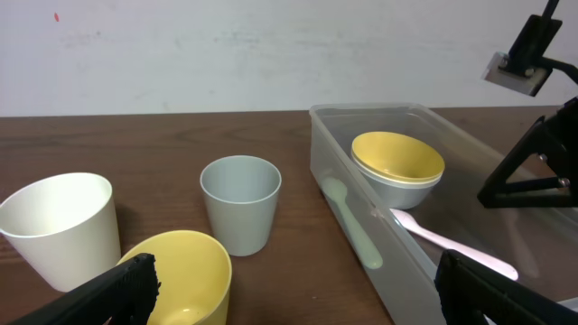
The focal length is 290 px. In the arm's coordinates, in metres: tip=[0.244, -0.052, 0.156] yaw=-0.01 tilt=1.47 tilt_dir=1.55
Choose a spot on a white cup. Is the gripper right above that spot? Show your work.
White cup: pixel (79, 246)
Going straight down, the gripper lands: below the image
Offset right in the image ≈ -0.155 m
Offset up in the image ≈ 0.095 m
Image right, in the arm's axes = (cos(yaw), sin(yaw)) = (cos(-0.01), sin(-0.01)) = (1.000, -0.010)
Image up, in the arm's axes = (-sin(yaw), cos(yaw)) = (0.010, 1.000)
Move = offset right × image right + offset up × image up = -0.155 × (1.000, -0.010) + 0.095 × (0.010, 1.000) = (-0.154, 0.097) m
Target = tip + move = (0.244, -0.052) + (-0.154, 0.097) = (0.090, 0.045) m
Length of the move = √((-0.154)² + 0.097²) = 0.182 m
Lined up (within 0.02 m)? 0.182 ≥ 0.02, so no
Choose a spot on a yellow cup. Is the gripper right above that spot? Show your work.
Yellow cup: pixel (193, 269)
Going straight down, the gripper lands: below the image
Offset right in the image ≈ -0.065 m
Offset up in the image ≈ 0.089 m
Image right, in the arm's axes = (cos(yaw), sin(yaw)) = (cos(-0.01), sin(-0.01)) = (1.000, -0.010)
Image up, in the arm's axes = (-sin(yaw), cos(yaw)) = (0.010, 1.000)
Move = offset right × image right + offset up × image up = -0.065 × (1.000, -0.010) + 0.089 × (0.010, 1.000) = (-0.064, 0.090) m
Target = tip + move = (0.244, -0.052) + (-0.064, 0.090) = (0.180, 0.038) m
Length of the move = √((-0.064)² + 0.090²) = 0.110 m
Lined up (within 0.02 m)? 0.110 ≥ 0.02, so no
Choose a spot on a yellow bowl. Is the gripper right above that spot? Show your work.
Yellow bowl: pixel (394, 154)
Going straight down, the gripper lands: below the image
Offset right in the image ≈ 0.161 m
Offset up in the image ≈ 0.300 m
Image right, in the arm's axes = (cos(yaw), sin(yaw)) = (cos(-0.01), sin(-0.01)) = (1.000, -0.010)
Image up, in the arm's axes = (-sin(yaw), cos(yaw)) = (0.010, 1.000)
Move = offset right × image right + offset up × image up = 0.161 × (1.000, -0.010) + 0.300 × (0.010, 1.000) = (0.164, 0.298) m
Target = tip + move = (0.244, -0.052) + (0.164, 0.298) = (0.408, 0.246) m
Length of the move = √(0.164² + 0.298²) = 0.340 m
Lined up (within 0.02 m)? 0.340 ≥ 0.02, so no
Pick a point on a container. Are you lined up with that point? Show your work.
Container: pixel (528, 236)
Going straight down, the gripper lands: below the image
Offset right in the image ≈ 0.259 m
Offset up in the image ≈ 0.151 m
Image right, in the arm's axes = (cos(yaw), sin(yaw)) = (cos(-0.01), sin(-0.01)) = (1.000, -0.010)
Image up, in the arm's axes = (-sin(yaw), cos(yaw)) = (0.010, 1.000)
Move = offset right × image right + offset up × image up = 0.259 × (1.000, -0.010) + 0.151 × (0.010, 1.000) = (0.261, 0.148) m
Target = tip + move = (0.244, -0.052) + (0.261, 0.148) = (0.505, 0.096) m
Length of the move = √(0.261² + 0.148²) = 0.300 m
Lined up (within 0.02 m)? 0.300 ≥ 0.02, so no
